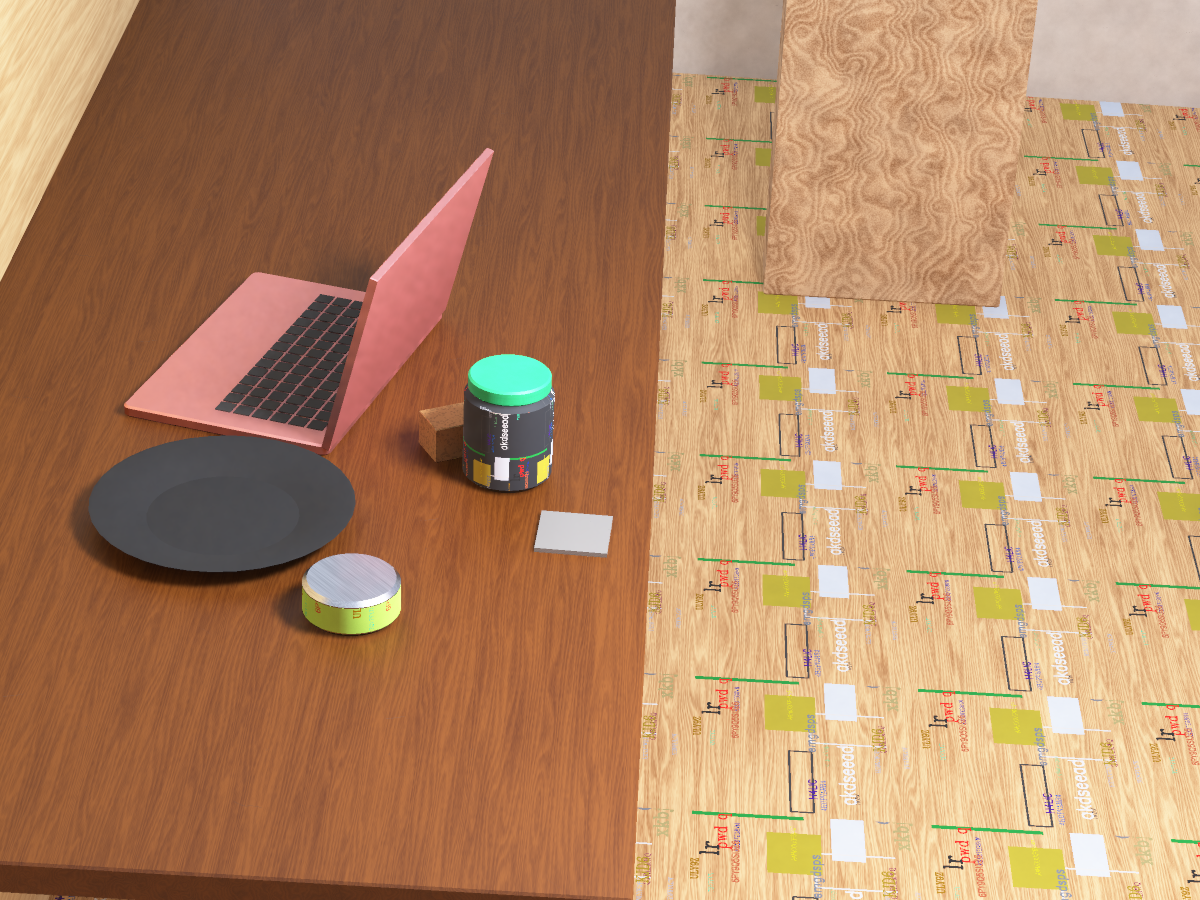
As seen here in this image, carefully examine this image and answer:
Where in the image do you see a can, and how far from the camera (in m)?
(351, 594), 2.446 m

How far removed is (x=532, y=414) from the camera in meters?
2.630

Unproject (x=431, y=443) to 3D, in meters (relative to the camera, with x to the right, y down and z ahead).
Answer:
(-0.159, -0.006, 2.713)

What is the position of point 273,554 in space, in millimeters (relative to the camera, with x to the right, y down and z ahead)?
(-288, 92, 2538)

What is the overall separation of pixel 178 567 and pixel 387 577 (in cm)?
18.6

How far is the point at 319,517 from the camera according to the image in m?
2.599

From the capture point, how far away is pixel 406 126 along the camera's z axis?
3392 millimetres

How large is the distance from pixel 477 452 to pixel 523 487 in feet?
0.178

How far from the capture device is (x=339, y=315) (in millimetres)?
2940

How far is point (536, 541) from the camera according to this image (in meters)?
2.591

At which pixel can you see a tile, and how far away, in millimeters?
(573,534), 2604 millimeters

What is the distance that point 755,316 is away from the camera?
485.2 cm

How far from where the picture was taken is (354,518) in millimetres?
2620

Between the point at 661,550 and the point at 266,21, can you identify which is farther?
the point at 661,550

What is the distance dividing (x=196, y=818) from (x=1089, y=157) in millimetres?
3595

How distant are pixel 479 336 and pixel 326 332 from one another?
15.7cm

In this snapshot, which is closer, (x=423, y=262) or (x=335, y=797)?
(x=335, y=797)

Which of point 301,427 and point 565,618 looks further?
point 301,427

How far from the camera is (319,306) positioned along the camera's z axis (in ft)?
9.689
